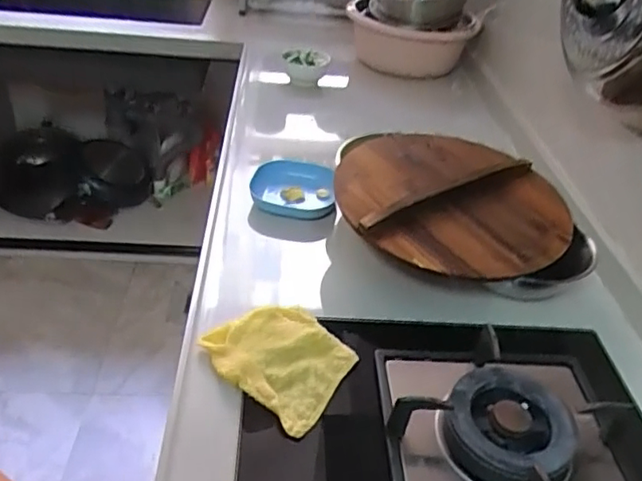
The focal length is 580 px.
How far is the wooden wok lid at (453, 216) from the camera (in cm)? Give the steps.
Edge pixels: (334, 177), (573, 237)
Real size ≈ 34.5 cm
Apparent size = √((573 - 334)² + (237 - 177)²) = 246 px
Distance = focal length × real size / apparent size = 580 × 34.5 / 246 = 81.3 cm
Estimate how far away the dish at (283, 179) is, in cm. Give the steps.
Edge pixels: (249, 185), (334, 198)
Real size ≈ 14.7 cm
Apparent size = √((334 - 249)² + (198 - 185)²) = 86 px
Distance = focal length × real size / apparent size = 580 × 14.7 / 86 = 99.1 cm
